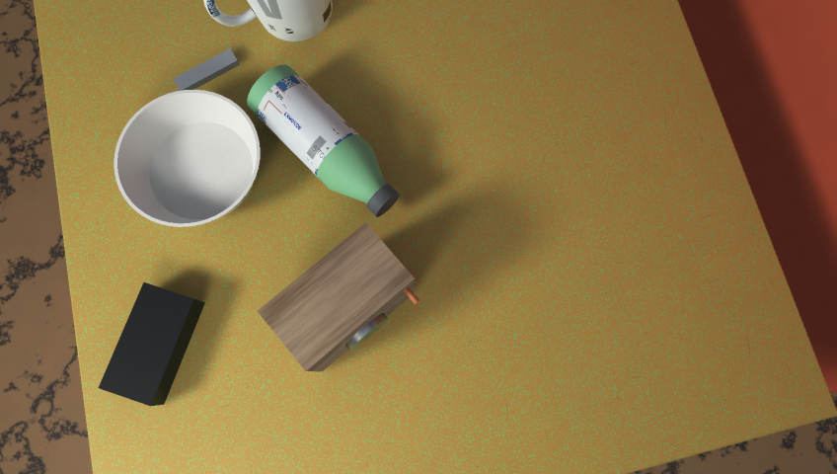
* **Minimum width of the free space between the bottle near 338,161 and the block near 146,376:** 15.3 centimetres
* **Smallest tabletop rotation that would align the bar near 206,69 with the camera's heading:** 55 degrees
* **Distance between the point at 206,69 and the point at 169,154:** 9.4 centimetres
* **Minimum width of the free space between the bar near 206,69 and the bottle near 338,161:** 5.6 centimetres
